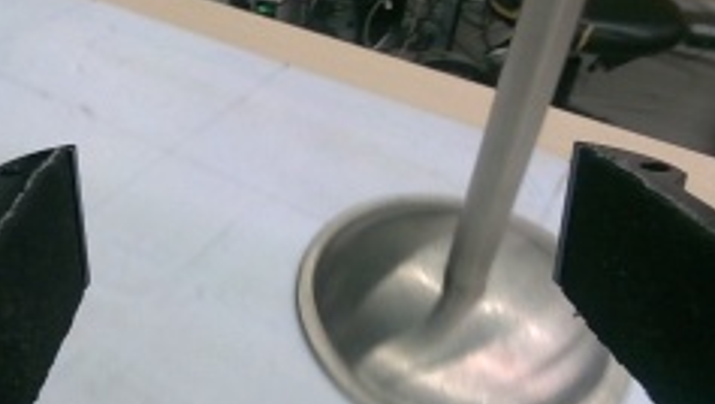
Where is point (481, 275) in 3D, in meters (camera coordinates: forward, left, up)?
(0.291, -0.051, -0.031)

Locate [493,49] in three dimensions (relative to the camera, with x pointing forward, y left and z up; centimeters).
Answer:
(182.7, -35.9, 41.4)

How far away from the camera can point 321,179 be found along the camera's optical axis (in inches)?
14.56

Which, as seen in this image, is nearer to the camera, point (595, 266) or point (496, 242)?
point (595, 266)

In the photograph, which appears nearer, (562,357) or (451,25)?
(562,357)

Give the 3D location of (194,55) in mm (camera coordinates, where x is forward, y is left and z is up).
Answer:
(464, 119, 107)

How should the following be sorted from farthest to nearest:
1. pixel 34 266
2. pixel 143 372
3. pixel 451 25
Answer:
pixel 451 25
pixel 143 372
pixel 34 266

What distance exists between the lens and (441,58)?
5.899ft

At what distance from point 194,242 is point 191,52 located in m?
0.203

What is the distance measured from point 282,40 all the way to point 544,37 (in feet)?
1.070

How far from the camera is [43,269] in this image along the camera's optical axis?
0.081 meters

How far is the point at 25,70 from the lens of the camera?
1.406 feet

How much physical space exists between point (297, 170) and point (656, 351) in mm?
295

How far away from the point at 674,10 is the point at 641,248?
3.739ft

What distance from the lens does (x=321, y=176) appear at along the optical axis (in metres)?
0.371

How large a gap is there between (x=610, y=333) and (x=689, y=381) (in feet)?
0.050

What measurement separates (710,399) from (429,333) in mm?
211

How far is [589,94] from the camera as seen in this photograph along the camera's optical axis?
172.6 centimetres

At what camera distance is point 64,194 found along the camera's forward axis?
0.291 ft

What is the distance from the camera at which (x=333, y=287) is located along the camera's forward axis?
0.304 m

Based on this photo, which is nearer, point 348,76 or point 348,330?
point 348,330

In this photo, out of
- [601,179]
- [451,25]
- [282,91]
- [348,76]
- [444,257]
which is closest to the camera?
[601,179]

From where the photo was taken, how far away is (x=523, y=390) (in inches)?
10.77
